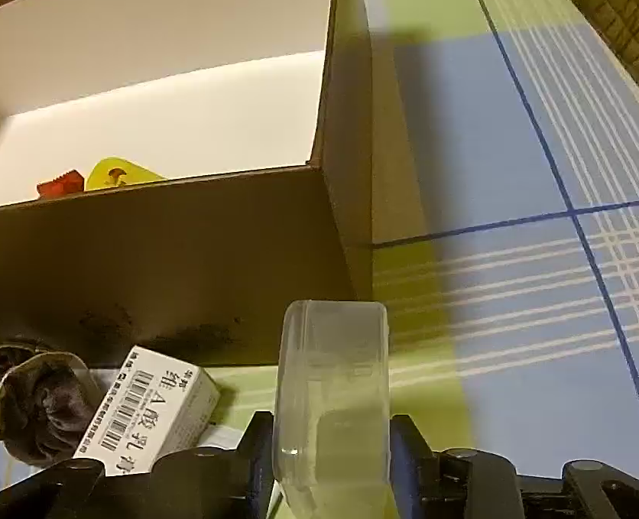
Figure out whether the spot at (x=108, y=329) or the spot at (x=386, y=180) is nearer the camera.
The spot at (x=108, y=329)
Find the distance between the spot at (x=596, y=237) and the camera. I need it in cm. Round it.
26 centimeters
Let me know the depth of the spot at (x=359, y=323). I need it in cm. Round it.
15 centimeters
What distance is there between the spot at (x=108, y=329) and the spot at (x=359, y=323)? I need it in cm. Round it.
14 centimeters
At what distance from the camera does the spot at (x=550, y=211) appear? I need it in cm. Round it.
28 centimeters
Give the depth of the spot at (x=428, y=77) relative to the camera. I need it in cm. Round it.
36 centimeters
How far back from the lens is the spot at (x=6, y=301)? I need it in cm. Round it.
23 centimeters
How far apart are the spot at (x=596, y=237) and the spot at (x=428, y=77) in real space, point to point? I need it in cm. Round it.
16 centimeters
